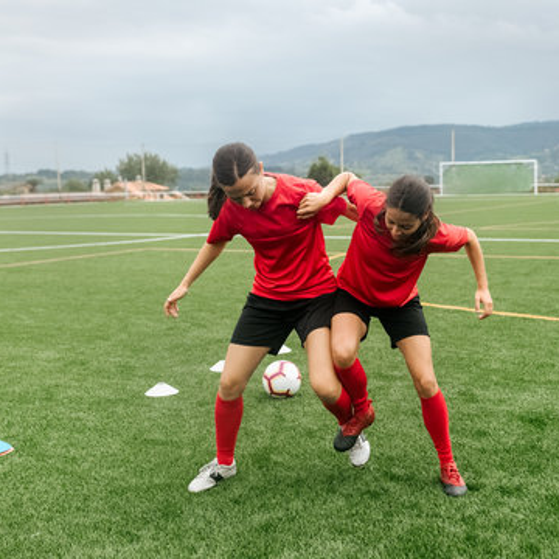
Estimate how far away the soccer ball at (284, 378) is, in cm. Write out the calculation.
Opposite edges: (261, 378), (302, 378)
Actual size ≈ 28.7 cm
Size in pixels = 302 - 261 = 41 px
Focal length ≈ 680 px
Distance = focal length * actual size / size in pixels = 680 * 28.7 / 41 = 476.0 cm
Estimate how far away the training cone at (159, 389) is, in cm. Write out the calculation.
Opposite edges: (144, 393), (178, 390)
Actual size ≈ 24.9 cm
Size in pixels = sqrt((178 - 144)^2 + (393 - 390)^2) = 34 px
Distance = focal length * actual size / size in pixels = 680 * 24.9 / 34 = 498.0 cm
